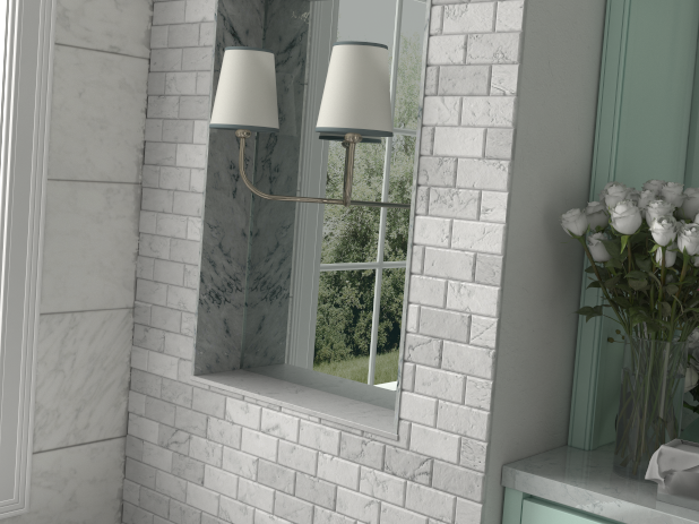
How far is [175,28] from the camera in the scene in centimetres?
278

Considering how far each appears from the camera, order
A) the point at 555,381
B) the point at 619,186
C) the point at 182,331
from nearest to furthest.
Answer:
the point at 619,186 < the point at 555,381 < the point at 182,331

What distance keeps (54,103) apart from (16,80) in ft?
0.43

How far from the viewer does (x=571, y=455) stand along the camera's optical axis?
2377 millimetres

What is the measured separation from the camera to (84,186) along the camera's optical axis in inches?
108

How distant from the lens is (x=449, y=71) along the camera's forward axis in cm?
222

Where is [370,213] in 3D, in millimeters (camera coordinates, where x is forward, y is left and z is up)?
(2594, -53, 126)

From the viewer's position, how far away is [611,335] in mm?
2462

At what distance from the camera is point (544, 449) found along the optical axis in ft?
7.84

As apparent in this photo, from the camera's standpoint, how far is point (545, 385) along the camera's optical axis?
7.73 ft

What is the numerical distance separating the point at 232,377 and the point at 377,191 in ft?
2.20

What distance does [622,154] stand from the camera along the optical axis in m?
2.39

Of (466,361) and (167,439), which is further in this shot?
(167,439)

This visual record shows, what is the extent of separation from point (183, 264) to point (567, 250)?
3.45ft

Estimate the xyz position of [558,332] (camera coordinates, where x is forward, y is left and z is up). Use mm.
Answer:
(2377, -481, -161)

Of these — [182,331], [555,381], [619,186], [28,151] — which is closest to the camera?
[619,186]

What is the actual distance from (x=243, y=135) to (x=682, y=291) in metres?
1.11

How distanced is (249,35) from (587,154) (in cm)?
99

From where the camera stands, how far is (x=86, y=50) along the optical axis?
2.69 metres

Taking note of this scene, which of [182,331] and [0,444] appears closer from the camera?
[0,444]

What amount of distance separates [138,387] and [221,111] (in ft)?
2.97

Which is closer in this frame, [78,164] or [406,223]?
[406,223]

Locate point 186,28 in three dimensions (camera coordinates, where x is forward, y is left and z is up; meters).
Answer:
(2.75, 0.46, 0.65)
